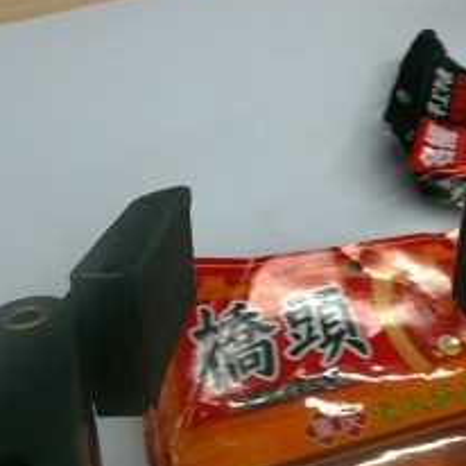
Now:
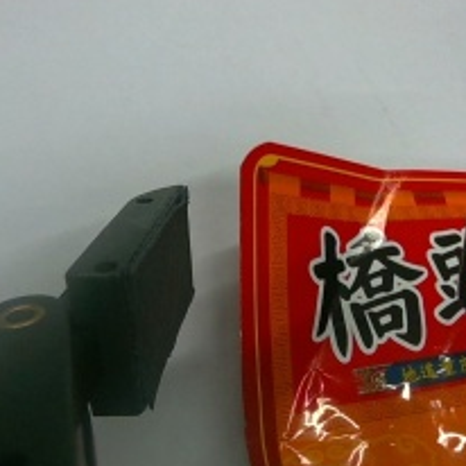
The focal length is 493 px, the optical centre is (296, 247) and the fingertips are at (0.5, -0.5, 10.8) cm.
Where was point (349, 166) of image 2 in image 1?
[219, 261]
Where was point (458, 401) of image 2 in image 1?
[298, 411]
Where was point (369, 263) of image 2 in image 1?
[237, 325]
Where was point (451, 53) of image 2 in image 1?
[313, 160]
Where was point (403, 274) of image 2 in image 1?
[262, 329]
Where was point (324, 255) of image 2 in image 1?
[202, 324]
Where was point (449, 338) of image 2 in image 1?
[296, 369]
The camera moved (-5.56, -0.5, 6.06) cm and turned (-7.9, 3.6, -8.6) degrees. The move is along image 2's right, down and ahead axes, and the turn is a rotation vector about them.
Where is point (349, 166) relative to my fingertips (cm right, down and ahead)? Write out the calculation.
Same point in image 1: (219, 261)
Lens distortion: small
With the camera's turn undone = (219, 261) rotated by (7.9, -3.6, 8.6) degrees = (190, 178)
Shift in x = 190 − 349 = -159 px
Pixels from centre = 190 − 296 = -106 px
Depth = (focal length × move right − pixels from centre × move ahead) ÷ shift = (493 × (-5.56) − (-106) × 6.06) ÷ (-159) = (-2741.08 − (-642.36)) ÷ (-159) = -2098.72 ÷ (-159) = 13.2 cm
Right of the camera = (x − centre x) × depth ÷ focal length = (349 − 296) × 13.2 ÷ 493 = 1.4 cm
Down from the camera = (y − centre y) × depth ÷ focal length = (166 − 247) × 13.2 ÷ 493 = -2.2 cm
Offset = (right, down, depth) − fingertips = (1.4, -2.2, 13.2) − (0.5, -0.5, 10.8) = (0.9, -1.7, 2.4) cm
Between the fingers? no
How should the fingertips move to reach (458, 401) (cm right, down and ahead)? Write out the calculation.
Same point in image 1: (298, 411)
Lens distortion: small
With the camera's turn undone = (298, 411) rotated by (7.9, -3.6, 8.6) degrees = (249, 335)
Shift in x = 249 − 458 = -209 px
Pixels from centre = 249 − 296 = -47 px
Depth = (focal length × move right − pixels from centre × move ahead) ÷ shift = (493 × (-5.56) − (-47) × 6.06) ÷ (-209) = (-2741.08 − (-284.82)) ÷ (-209) = -2456.26 ÷ (-209) = 11.8 cm
Right of the camera = (x − centre x) × depth ÷ focal length = (458 − 296) × 11.8 ÷ 493 = 3.9 cm
Down from the camera = (y − centre y) × depth ÷ focal length = (401 − 247) × 11.8 ÷ 493 = 3.7 cm
Offset = (right, down, depth) − fingertips = (3.9, 3.7, 11.8) − (0.5, -0.5, 10.8) = (3.4, 4.2, 1.0) cm
Between the fingers? no
